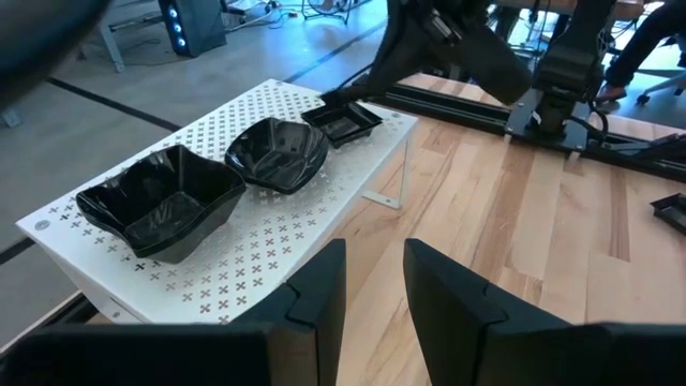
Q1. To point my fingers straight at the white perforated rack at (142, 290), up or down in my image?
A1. down

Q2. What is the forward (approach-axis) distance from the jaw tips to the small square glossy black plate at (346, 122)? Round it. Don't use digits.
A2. twenty-six centimetres

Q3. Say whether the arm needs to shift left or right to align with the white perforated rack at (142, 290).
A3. left

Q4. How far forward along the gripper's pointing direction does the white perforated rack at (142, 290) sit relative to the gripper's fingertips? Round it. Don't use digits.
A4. ten centimetres

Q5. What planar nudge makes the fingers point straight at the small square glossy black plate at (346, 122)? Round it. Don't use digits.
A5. left by one centimetre and up by one centimetre

